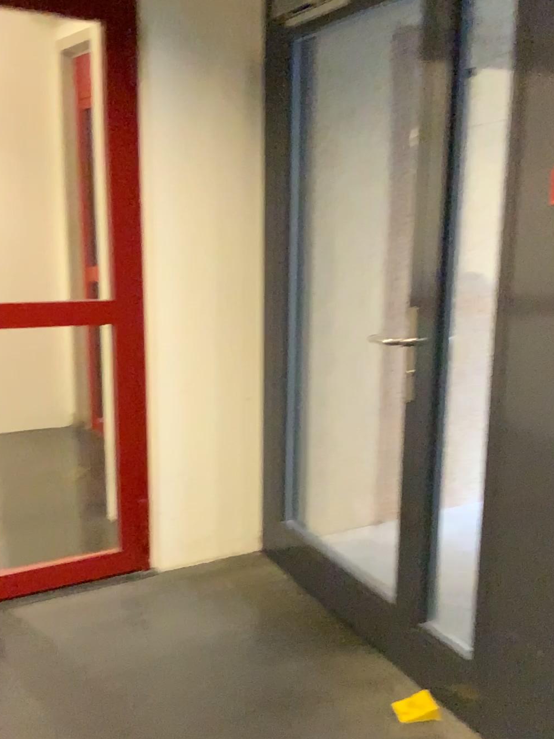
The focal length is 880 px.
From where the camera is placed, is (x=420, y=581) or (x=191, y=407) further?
(x=191, y=407)

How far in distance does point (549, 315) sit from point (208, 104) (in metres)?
1.74

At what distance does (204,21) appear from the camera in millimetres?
3275

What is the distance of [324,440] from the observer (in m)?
3.79

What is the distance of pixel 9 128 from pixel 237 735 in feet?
7.03

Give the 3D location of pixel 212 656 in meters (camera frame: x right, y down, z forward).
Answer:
(-0.21, 0.94, 2.85)

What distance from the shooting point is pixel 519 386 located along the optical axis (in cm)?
221

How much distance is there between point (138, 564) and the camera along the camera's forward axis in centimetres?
355

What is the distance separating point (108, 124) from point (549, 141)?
2.05 meters

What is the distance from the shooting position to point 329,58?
358cm

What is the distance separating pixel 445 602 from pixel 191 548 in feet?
4.20

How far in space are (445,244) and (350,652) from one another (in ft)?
4.50

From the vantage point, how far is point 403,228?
12.2ft

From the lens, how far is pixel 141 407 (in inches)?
137

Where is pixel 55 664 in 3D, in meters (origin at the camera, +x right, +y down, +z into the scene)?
(-0.70, 0.93, 2.77)

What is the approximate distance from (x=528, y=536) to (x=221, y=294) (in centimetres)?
169

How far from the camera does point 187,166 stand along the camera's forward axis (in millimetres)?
3320

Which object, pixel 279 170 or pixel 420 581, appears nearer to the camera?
pixel 420 581

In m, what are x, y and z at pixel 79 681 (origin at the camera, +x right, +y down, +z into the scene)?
(-0.60, 0.95, 2.67)

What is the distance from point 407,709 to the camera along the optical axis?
2523mm
